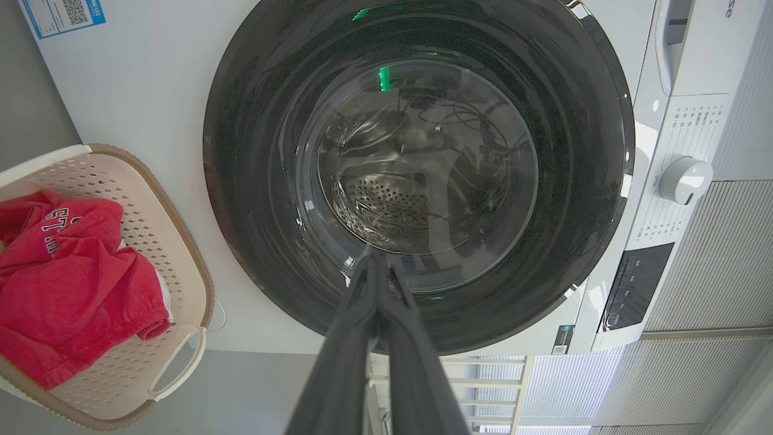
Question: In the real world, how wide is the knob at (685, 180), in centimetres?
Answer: 5.1 centimetres

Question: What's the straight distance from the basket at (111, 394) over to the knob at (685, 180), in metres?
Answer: 0.691 metres

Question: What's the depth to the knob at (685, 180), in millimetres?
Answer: 311 millimetres

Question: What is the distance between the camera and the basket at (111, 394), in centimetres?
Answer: 31.9 centimetres

